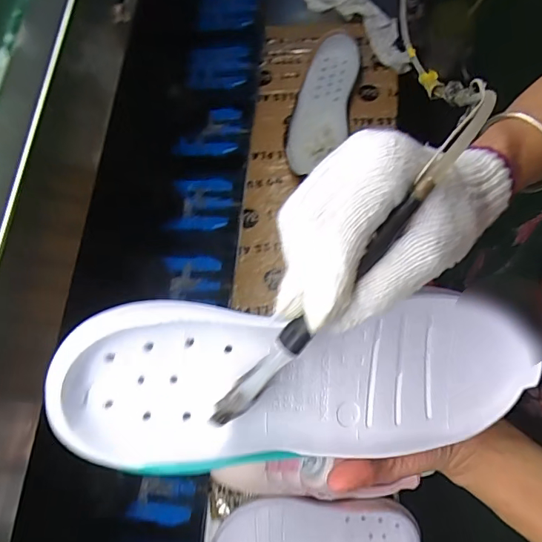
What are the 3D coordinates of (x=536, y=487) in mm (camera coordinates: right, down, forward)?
(175, 143, 296)

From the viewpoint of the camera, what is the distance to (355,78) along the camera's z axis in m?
0.692

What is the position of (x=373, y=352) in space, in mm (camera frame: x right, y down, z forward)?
(66, 52, 289)

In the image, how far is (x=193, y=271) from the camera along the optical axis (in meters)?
0.702

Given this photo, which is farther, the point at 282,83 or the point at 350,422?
the point at 282,83

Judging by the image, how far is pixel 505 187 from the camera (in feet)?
0.839

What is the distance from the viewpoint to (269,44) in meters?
0.741

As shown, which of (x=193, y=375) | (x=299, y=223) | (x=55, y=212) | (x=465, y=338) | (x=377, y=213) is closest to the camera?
(x=377, y=213)

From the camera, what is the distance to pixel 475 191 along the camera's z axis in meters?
0.242

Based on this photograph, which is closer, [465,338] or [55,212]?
[465,338]

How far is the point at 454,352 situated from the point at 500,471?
3.52 inches

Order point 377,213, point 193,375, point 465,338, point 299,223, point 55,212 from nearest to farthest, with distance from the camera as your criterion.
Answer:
point 377,213 → point 299,223 → point 193,375 → point 465,338 → point 55,212

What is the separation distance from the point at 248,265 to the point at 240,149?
22.6 centimetres

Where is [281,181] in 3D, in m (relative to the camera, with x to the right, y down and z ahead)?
(0.017, -0.141, 0.697)

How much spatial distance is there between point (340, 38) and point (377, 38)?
0.235 ft

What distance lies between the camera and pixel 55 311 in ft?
2.266

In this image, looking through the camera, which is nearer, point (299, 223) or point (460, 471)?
point (299, 223)

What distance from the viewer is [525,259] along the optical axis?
0.412m

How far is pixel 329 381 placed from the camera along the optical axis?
281 mm

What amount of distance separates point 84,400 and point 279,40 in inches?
26.80

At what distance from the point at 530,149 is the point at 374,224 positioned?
5.67 inches

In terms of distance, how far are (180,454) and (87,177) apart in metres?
0.617

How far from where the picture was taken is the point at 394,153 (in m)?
0.208
